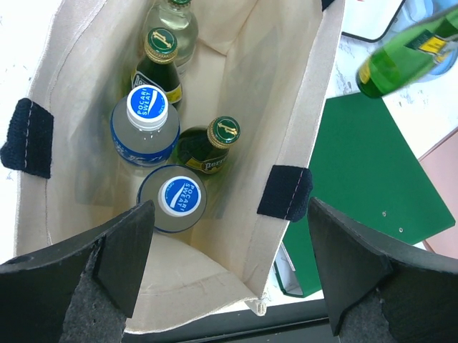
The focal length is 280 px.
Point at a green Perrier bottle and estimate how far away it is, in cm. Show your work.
Position in the image: (413, 51)
Edge pixels: (400, 32), (424, 73)
Span in the image = √((424 − 400)² + (73 − 32)²) = 48 px
True span ≈ 6.2 cm
Depth = focal length × true span / span in the image = 280 × 6.2 / 48 = 36.2 cm
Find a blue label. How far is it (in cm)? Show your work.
Position in the image: (147, 100)
Edge pixels: (131, 97), (163, 108)
Span in the image = √((163 − 131)² + (108 − 97)²) = 34 px
True span ≈ 2.4 cm
Depth = focal length × true span / span in the image = 280 × 2.4 / 34 = 19.8 cm
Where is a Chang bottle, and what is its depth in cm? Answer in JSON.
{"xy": [156, 71], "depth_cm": 26.6}
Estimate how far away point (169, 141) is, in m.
0.252
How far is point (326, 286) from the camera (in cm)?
12.0
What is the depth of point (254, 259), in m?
0.186
